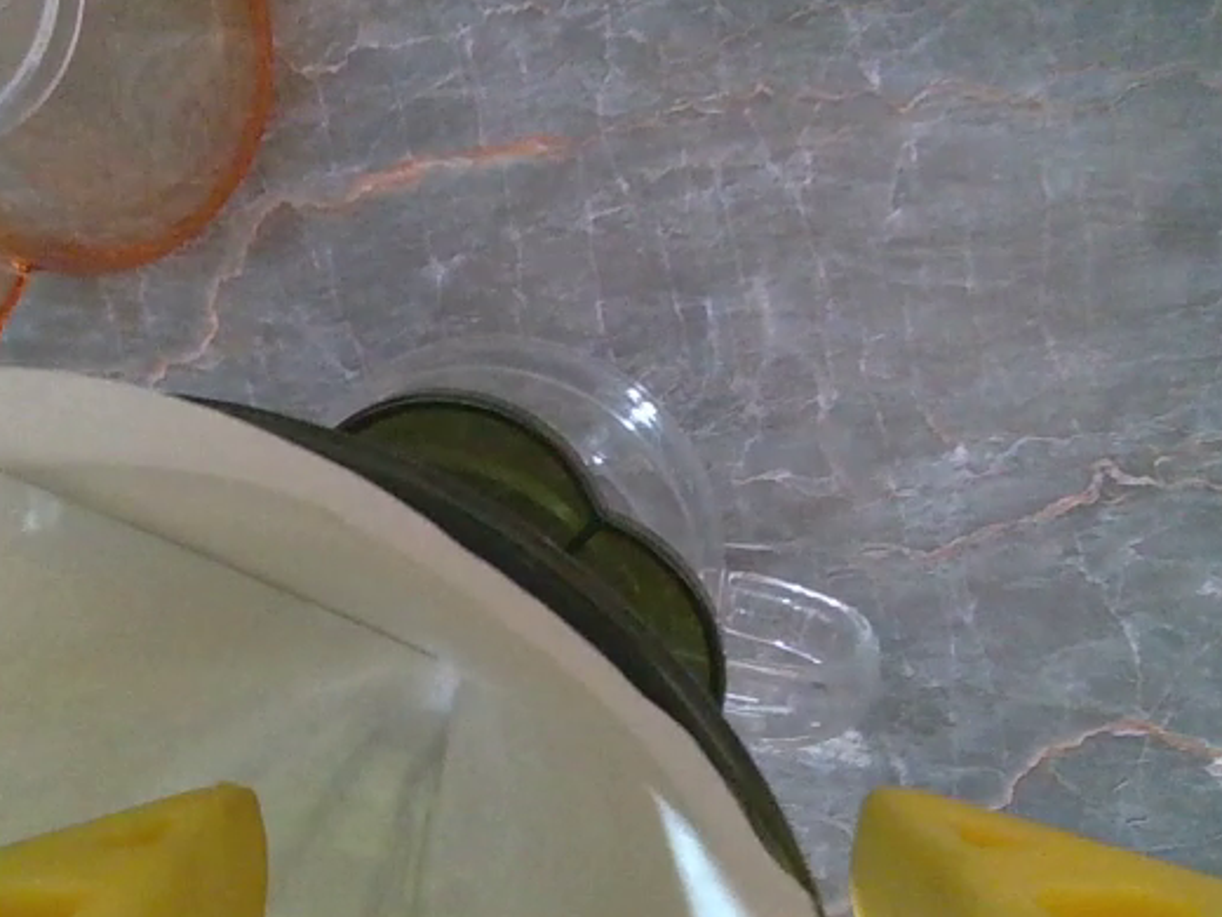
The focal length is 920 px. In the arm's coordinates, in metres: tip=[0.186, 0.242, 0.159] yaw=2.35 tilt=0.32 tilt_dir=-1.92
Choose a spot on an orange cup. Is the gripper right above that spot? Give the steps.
Orange cup: at (104, 95)
Where the gripper would land: (639, 529)
Gap right in the picture ≈ -0.136 m
Gap up in the picture ≈ 0.110 m
Picture right, in the arm's axes = (cos(yaw), sin(yaw)) = (cos(2.35), sin(2.35)) = (-0.703, 0.711)
Picture up, in the arm's axes = (-sin(yaw), cos(yaw)) = (-0.711, -0.703)
Move = gap right * picture right + gap up * picture up = -0.136 * (-0.703, 0.711) + 0.110 * (-0.711, -0.703) = (0.017, -0.174) m
Goal = tip + move = (0.186, 0.242) + (0.017, -0.174) = (0.203, 0.068) m
Distance to move = sqrt(0.017^2 + (-0.174)^2) = 0.175 m
Lined up (within 0.02 m)? 0.175 >= 0.02, so no
